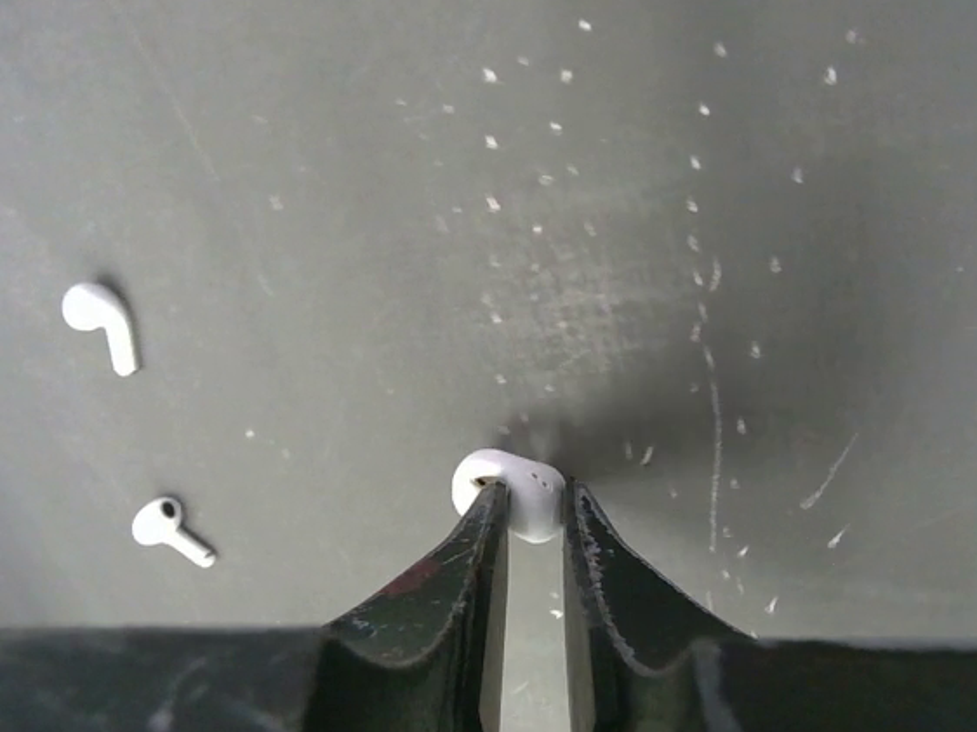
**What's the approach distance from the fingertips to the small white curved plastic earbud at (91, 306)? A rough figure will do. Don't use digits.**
eight centimetres

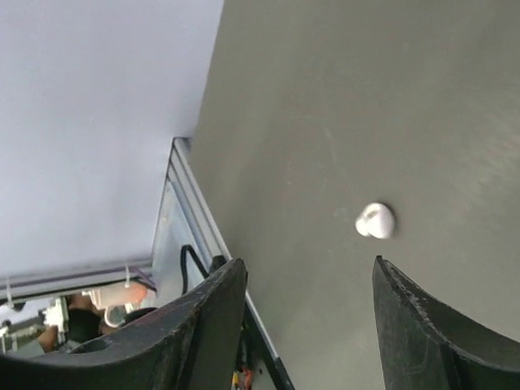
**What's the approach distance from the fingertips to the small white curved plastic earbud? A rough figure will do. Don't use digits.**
eight centimetres

